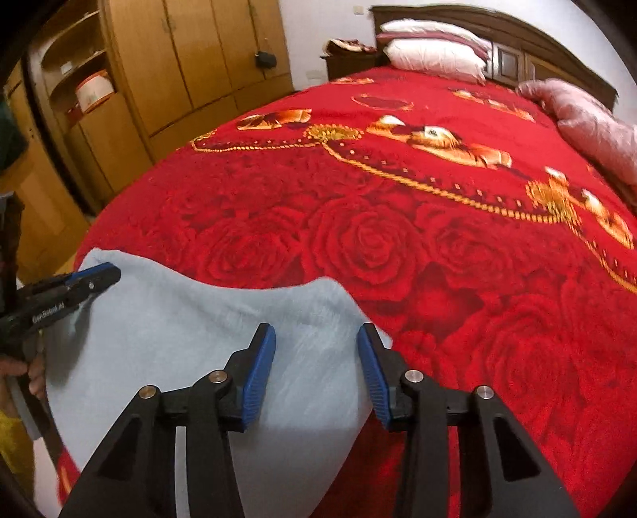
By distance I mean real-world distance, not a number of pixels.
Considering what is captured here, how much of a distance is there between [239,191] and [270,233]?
8.1 centimetres

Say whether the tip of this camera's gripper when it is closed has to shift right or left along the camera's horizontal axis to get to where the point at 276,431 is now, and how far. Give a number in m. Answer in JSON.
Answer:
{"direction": "left", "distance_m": 0.019}

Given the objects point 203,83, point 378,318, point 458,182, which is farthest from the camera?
point 203,83

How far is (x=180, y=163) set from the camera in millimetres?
323

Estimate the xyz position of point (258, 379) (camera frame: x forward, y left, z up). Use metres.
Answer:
(0.080, 0.022, -0.040)

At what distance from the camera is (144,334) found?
0.407 ft

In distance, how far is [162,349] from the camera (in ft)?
0.384

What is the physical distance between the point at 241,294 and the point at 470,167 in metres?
0.257

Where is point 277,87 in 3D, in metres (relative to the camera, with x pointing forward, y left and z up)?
(1.862, 0.397, 1.719)

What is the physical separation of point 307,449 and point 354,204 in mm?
165

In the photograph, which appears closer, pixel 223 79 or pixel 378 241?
pixel 378 241

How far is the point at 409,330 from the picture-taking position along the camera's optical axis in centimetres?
11.9

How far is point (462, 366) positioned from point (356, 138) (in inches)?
10.95

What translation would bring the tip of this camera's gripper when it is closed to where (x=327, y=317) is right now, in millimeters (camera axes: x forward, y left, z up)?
(-16, -3, 13)

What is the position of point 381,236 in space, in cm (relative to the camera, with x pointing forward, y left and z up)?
(16.0, -4.2, 2.1)

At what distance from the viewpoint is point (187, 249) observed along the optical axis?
0.179 m

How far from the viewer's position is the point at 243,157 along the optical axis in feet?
0.912

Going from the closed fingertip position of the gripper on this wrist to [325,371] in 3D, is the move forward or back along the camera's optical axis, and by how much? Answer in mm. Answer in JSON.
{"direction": "back", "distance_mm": 29}

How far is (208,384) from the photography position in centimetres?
6.7

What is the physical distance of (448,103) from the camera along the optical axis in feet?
1.427

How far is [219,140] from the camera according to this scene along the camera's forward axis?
0.353m

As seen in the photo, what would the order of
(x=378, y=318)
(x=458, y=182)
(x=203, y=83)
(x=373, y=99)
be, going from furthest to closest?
(x=203, y=83) > (x=373, y=99) > (x=458, y=182) > (x=378, y=318)

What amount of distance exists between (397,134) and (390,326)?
10.59 inches

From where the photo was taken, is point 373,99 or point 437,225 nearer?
point 437,225

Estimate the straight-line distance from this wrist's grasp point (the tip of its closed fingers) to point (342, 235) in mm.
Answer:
69

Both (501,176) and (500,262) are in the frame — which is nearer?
(500,262)

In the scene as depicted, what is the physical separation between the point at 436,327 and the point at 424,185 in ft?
0.437
